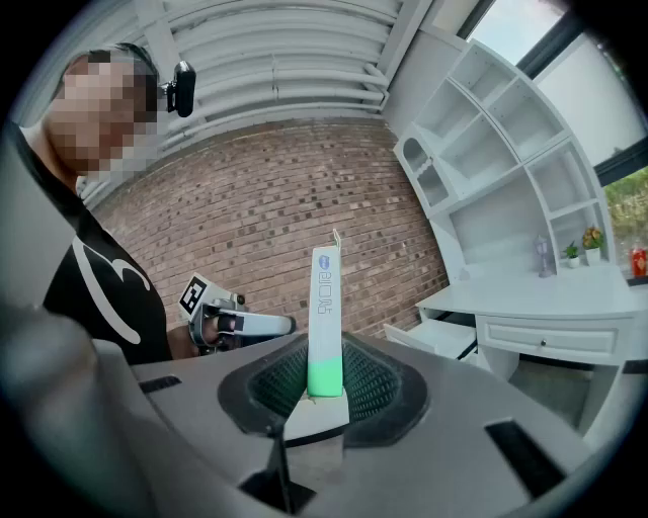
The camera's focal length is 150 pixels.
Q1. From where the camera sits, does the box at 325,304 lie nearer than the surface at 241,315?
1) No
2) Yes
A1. 2)

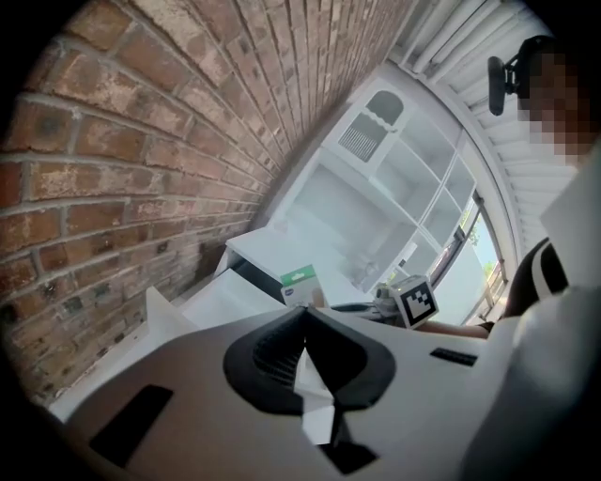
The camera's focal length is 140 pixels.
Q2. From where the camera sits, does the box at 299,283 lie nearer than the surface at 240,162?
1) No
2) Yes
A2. 2)

